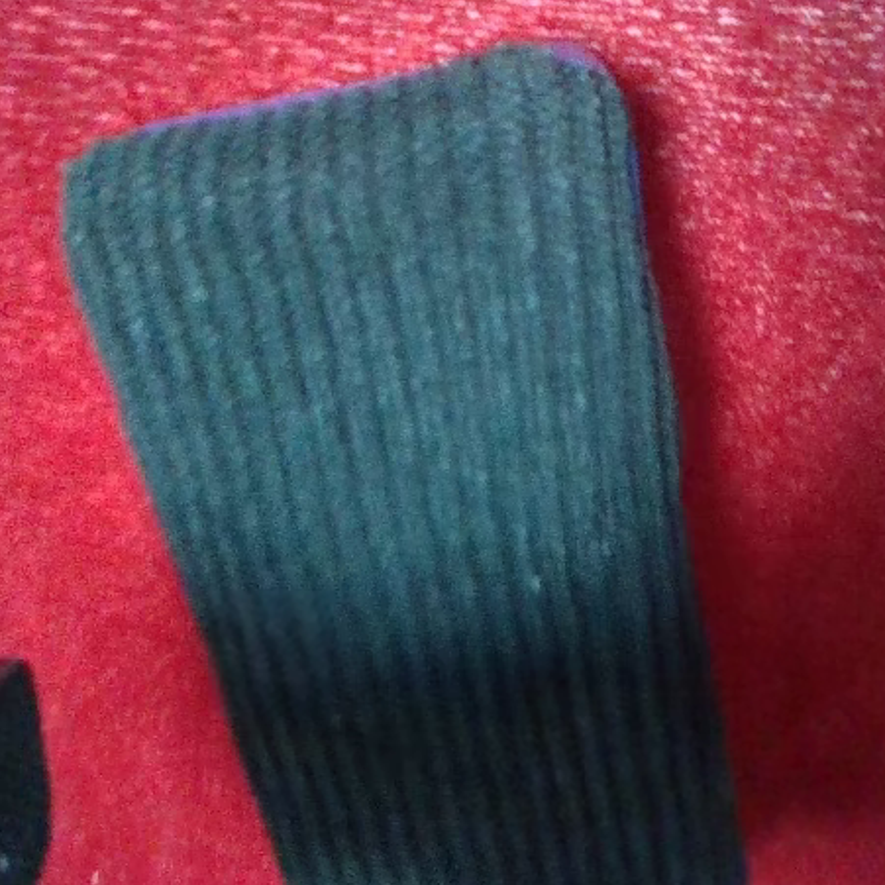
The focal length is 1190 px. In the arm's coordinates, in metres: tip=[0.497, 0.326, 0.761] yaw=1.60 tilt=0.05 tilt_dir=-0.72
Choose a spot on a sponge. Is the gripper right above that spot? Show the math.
Sponge: at (369, 301)
Where the gripper would land: (502, 717)
Gap right in the picture ≈ -0.013 m
Gap up in the picture ≈ 0.045 m
Picture right, in the arm's axes = (cos(yaw), sin(yaw)) = (cos(1.60), sin(1.60)) = (-0.029, 1.000)
Picture up, in the arm's axes = (-sin(yaw), cos(yaw)) = (-1.000, -0.029)
Move = gap right × picture right + gap up × picture up = -0.013 × (-0.029, 1.000) + 0.045 × (-1.000, -0.029) = (-0.045, -0.014) m
New position = tip + move = (0.497, 0.326) + (-0.045, -0.014) = (0.452, 0.312) m
Length of the move = √((-0.045)² + (-0.014)²) = 0.047 m
Lined up (within 0.02 m)? 0.047 ≥ 0.02, so no
